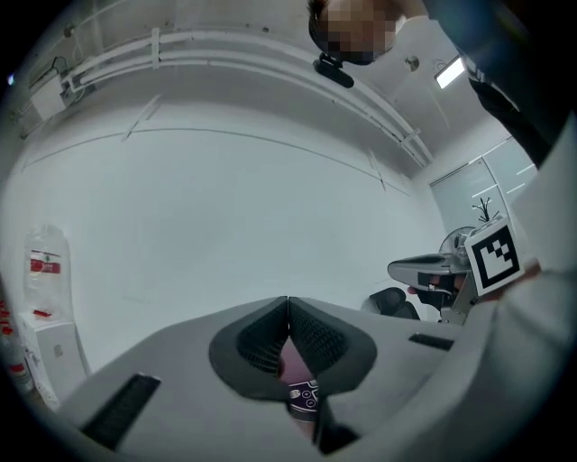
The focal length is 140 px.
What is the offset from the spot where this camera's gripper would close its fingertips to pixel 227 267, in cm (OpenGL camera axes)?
(-29.0, -11.7, -48.3)

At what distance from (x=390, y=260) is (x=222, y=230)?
1.329 m

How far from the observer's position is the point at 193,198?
0.616 metres

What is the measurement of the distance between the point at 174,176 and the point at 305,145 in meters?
0.997

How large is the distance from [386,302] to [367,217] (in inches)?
26.64

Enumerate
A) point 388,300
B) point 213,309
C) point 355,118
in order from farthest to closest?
point 355,118 > point 388,300 > point 213,309

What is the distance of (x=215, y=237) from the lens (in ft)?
1.997

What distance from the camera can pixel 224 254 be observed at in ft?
1.980

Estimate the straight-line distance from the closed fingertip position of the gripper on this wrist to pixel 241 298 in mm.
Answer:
575

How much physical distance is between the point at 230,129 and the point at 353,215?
114.9 centimetres

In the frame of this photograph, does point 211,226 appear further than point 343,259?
No

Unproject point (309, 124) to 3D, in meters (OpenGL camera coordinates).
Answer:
(0.235, 1.178, -1.263)

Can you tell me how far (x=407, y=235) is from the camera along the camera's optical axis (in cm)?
129.9

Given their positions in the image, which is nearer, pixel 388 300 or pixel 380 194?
pixel 388 300

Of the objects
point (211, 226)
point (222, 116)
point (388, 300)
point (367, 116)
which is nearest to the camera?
point (211, 226)

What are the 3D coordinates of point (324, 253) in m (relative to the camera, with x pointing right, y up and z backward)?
(0.217, -0.134, -0.802)

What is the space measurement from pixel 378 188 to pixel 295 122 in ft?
3.711

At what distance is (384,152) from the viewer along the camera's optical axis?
6.024 feet

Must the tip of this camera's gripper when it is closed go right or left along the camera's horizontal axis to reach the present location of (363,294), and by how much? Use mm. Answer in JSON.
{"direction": "right", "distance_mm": 509}

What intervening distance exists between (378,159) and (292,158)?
1482 mm

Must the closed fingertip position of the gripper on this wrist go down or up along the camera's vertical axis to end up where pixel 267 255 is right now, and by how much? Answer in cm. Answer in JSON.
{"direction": "down", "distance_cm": 7.3}

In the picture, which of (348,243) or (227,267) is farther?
(348,243)

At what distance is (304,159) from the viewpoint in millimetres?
991

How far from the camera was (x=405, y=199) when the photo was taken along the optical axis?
5.124 feet

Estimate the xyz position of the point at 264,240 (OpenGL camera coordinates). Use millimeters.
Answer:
(-122, -49, -696)

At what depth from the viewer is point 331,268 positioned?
0.789 metres

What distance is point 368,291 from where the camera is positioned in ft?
2.742
